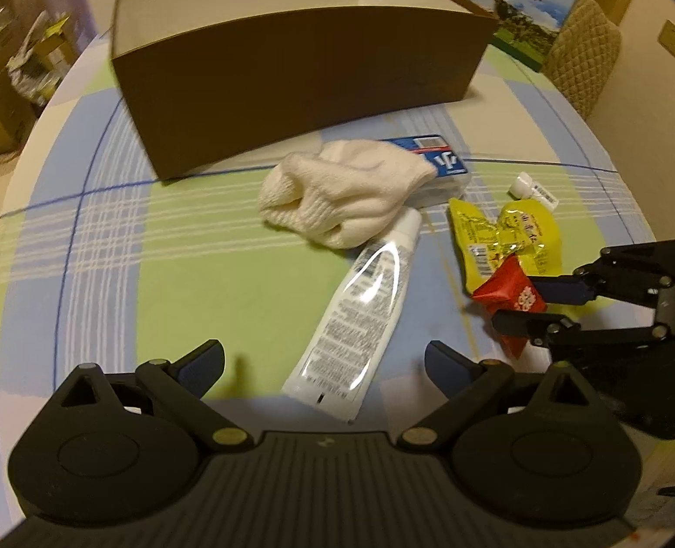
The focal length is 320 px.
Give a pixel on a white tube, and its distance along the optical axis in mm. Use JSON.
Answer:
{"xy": [361, 311], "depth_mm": 191}

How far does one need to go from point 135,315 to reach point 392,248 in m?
0.172

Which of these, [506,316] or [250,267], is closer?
[506,316]

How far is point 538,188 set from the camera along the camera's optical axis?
0.805 feet

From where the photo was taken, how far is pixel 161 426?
5.7cm

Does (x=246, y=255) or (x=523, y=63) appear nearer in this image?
(x=246, y=255)

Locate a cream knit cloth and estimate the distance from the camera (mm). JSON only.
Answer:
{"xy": [347, 194], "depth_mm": 174}

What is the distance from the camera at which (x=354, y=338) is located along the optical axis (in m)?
0.186

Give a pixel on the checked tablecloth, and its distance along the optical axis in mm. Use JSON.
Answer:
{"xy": [182, 294], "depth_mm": 194}

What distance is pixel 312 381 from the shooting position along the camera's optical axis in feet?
0.580

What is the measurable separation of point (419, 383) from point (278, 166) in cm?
16.1

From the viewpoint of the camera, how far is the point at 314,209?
0.610ft

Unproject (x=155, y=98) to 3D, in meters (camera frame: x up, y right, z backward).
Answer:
(0.110, -0.113, -0.158)

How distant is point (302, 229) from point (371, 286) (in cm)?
6.0

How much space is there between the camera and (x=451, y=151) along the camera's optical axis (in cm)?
24.1

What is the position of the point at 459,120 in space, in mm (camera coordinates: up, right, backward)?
(165, 133, -306)

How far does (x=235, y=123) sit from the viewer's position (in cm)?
21.4

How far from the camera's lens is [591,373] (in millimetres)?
118

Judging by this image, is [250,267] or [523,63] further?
[523,63]

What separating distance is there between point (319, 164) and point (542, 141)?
0.323 m
